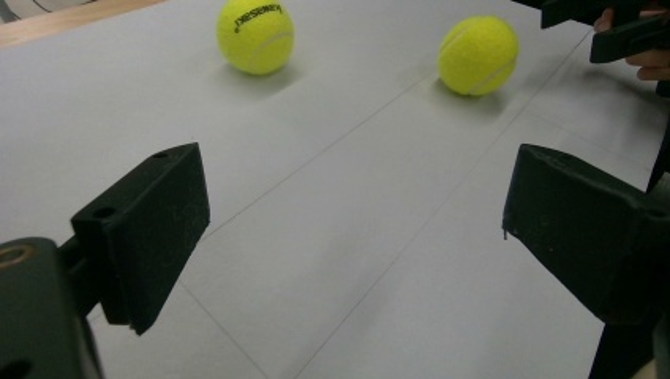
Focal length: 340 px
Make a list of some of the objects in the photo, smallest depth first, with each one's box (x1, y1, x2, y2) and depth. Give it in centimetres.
- yellow tennis ball: [216, 0, 294, 74], 27.2 cm
- yellow tennis ball: [438, 16, 520, 96], 27.7 cm

